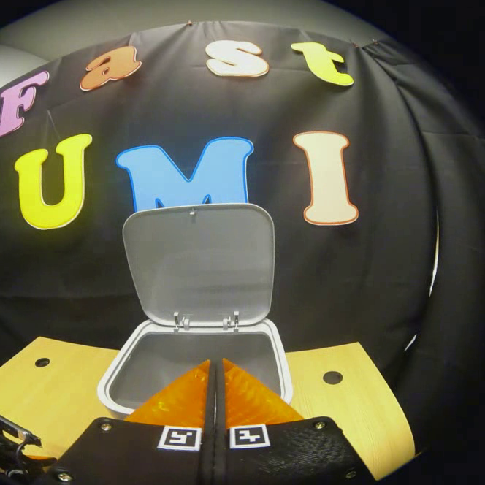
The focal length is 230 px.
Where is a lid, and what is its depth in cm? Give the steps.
Pixel: (197, 246)
Edge pixels: (130, 268), (273, 263)
Apparent size = √((273 − 130)² + (268 − 263)²) = 143 px
True size ≈ 19.3 cm
Distance = focal length × true size ÷ apparent size = 230 × 19.3 ÷ 143 = 31.0 cm
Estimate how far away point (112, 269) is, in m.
0.59
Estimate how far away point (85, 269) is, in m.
0.58
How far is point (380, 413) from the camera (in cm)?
32.3
